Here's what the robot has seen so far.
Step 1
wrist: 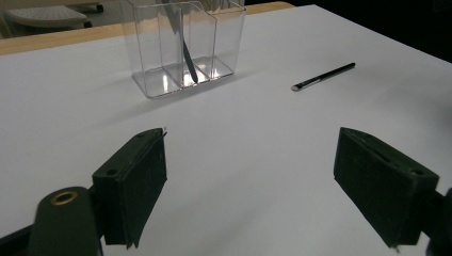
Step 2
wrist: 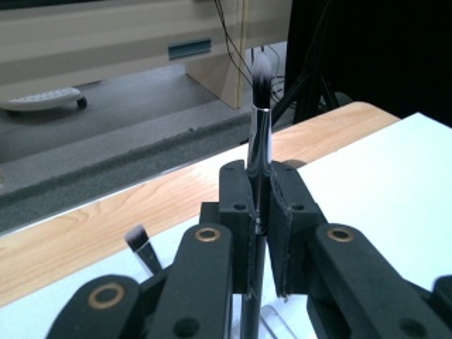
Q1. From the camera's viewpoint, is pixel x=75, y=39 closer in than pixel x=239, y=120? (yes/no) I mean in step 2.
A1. Yes

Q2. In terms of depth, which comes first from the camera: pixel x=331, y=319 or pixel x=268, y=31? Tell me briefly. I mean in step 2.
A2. Pretty sure it's pixel x=331, y=319.

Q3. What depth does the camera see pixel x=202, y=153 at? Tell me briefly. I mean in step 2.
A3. Close to 1.415 m.

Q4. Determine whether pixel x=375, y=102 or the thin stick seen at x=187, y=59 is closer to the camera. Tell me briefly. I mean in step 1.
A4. The thin stick seen at x=187, y=59 is nearer.

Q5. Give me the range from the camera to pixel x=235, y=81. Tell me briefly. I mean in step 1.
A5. About 0.312 m.

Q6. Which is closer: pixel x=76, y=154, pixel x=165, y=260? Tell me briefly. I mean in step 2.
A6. Pixel x=165, y=260 is closest.

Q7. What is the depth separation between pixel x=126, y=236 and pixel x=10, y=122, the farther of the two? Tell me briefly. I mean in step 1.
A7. I'd say 0.153 m.

